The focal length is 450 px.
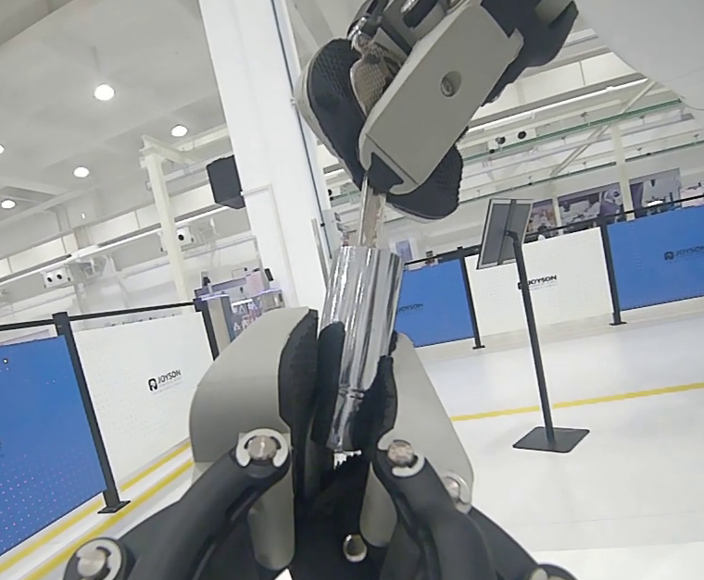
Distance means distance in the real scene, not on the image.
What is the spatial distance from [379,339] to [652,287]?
5.506 metres

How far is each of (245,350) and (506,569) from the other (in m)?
0.070

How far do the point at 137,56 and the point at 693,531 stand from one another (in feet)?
20.763

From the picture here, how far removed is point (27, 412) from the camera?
6.712 feet

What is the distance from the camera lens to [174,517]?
0.235 ft

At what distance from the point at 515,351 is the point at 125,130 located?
5.161m

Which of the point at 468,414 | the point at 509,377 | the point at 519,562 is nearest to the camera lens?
the point at 519,562

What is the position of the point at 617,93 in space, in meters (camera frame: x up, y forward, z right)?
(2.483, 6.148, 3.363)

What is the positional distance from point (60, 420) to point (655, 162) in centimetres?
679.9

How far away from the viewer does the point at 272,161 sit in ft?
15.842

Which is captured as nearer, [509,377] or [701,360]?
[701,360]

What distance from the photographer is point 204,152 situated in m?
5.866

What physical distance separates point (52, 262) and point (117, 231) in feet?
3.126

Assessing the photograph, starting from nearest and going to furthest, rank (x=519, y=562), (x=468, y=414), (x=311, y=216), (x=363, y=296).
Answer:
(x=519, y=562), (x=363, y=296), (x=468, y=414), (x=311, y=216)

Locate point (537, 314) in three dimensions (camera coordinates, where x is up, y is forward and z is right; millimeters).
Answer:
(-264, 4936, 1982)

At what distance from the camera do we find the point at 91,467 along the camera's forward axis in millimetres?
2306

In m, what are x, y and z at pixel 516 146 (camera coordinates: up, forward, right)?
(1.848, 6.205, 2.123)

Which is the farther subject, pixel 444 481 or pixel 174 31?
pixel 174 31

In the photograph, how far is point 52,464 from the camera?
2.086 metres

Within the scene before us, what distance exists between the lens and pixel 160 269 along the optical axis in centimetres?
557.4

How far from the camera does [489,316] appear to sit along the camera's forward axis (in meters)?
4.994

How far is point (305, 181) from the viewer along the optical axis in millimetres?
4850

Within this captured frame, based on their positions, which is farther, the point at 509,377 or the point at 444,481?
the point at 509,377
